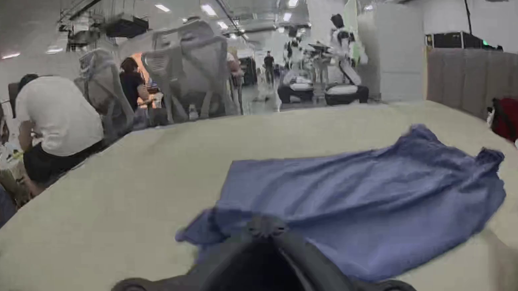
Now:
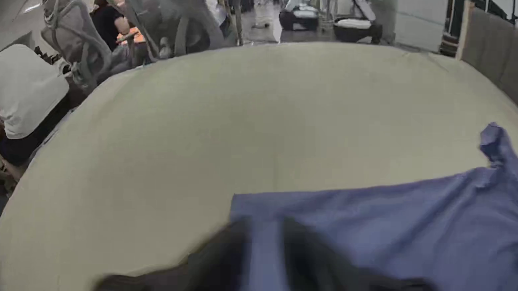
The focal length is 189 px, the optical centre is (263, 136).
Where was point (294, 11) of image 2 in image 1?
[290, 84]
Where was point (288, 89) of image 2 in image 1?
[264, 140]
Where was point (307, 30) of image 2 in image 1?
[303, 101]
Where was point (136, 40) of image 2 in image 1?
[154, 105]
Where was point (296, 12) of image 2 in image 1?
[292, 85]
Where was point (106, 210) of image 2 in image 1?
[147, 194]
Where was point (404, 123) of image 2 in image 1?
[335, 150]
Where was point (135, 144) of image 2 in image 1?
[167, 167]
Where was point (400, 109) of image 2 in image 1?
[336, 143]
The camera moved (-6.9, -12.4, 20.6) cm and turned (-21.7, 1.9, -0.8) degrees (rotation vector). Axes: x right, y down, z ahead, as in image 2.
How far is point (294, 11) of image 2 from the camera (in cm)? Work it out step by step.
Match in image 1: (290, 84)
Lens distortion: too large to triangulate
Depth by eye ≈ 275.1 cm
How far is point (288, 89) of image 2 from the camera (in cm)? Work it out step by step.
Match in image 1: (264, 140)
Lens distortion: small
Corrected for the turn = (264, 140) rotated by (21.7, -1.9, 0.8) degrees = (258, 65)
Disparity in x = 258 − 288 = -30 px
Pixels from centre = 258 − 263 = -5 px
Depth = (focal length × move right − pixels from centre × move ahead) / disparity = (189 × (-6.9) − (-5) × 20.6) / (-30) = (-1304.1 − (-103)) / (-30) = -1201.1 / (-30) = 40.0 cm
